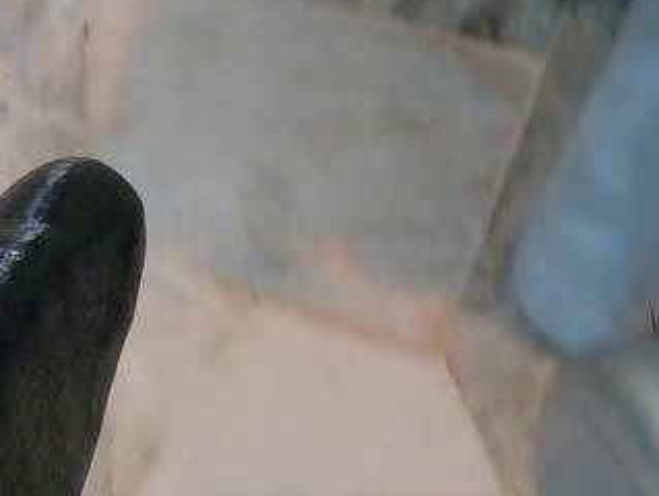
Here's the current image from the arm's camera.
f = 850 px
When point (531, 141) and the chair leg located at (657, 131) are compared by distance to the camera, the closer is the chair leg located at (657, 131).
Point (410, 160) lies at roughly 51.7 centimeters from the camera.
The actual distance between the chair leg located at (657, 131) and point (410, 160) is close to 23.4 centimeters.
